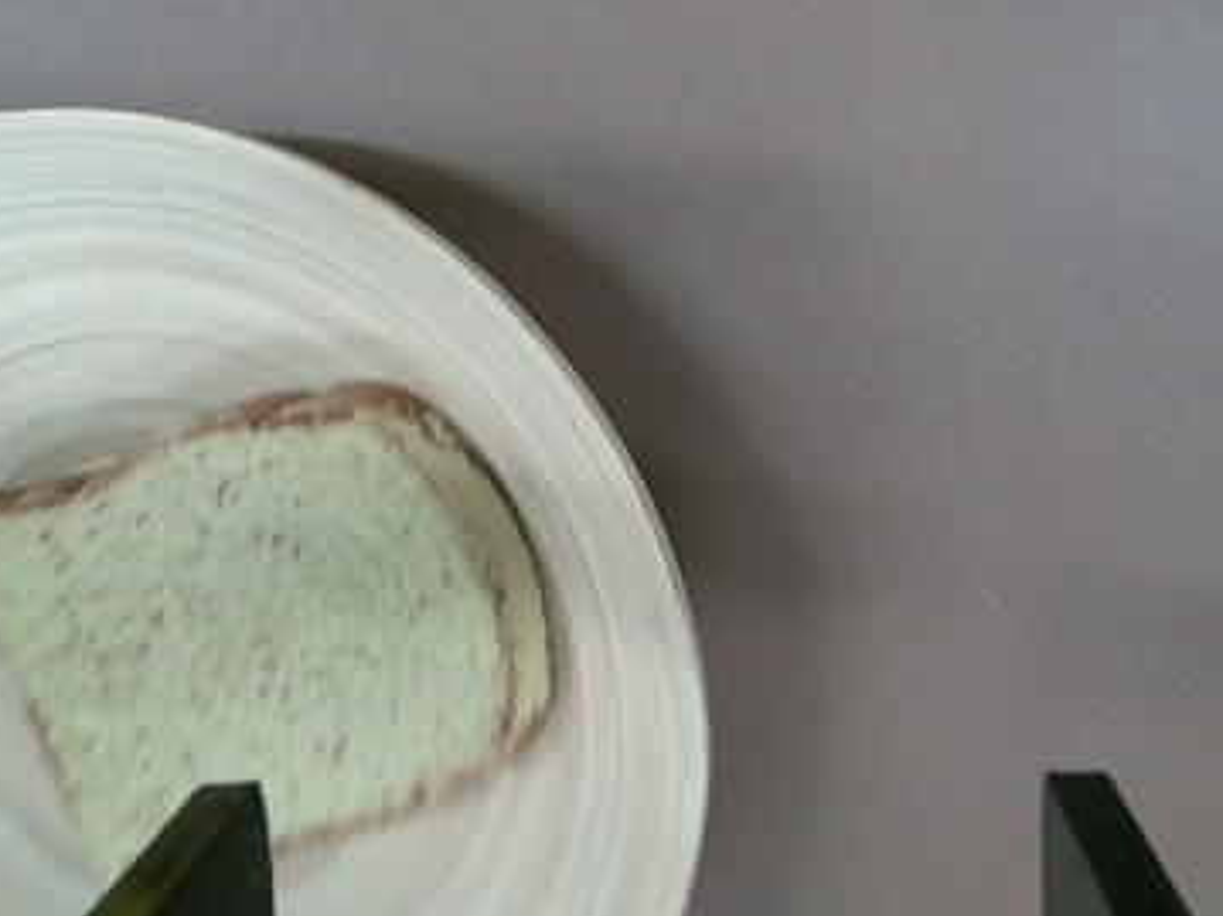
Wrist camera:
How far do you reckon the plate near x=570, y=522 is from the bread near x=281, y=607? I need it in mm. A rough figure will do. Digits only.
74

